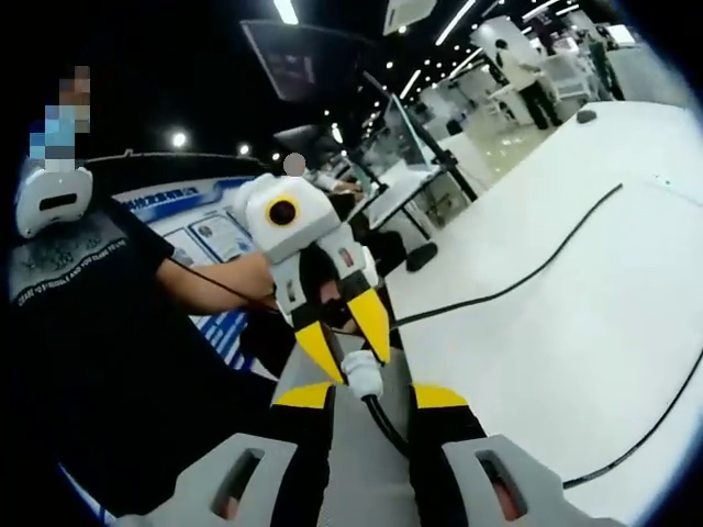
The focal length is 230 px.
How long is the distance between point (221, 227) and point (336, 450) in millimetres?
2301

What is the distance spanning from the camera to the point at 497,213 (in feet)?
1.58

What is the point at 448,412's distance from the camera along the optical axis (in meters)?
0.07

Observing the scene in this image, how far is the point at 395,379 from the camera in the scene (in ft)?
1.21

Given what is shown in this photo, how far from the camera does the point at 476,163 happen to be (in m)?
1.78

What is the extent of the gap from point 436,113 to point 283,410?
5.69m

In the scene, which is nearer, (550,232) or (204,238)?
(550,232)

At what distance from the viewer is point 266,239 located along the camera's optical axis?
0.19m

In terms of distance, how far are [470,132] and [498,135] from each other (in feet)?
2.84

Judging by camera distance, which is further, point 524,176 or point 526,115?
point 526,115

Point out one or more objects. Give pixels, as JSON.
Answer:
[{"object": "matt black cable", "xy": [385, 423]}]

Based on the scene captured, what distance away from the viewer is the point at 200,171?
2.06 metres

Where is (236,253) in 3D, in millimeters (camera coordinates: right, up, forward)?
(-1185, 189, 1975)

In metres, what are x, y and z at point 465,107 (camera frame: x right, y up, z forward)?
(2.401, 3.861, 3.990)

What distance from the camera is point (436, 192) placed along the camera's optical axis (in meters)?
2.09

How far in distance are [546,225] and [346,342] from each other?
434mm

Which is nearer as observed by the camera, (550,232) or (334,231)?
(334,231)

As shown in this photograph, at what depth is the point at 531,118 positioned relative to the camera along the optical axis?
2.32 metres
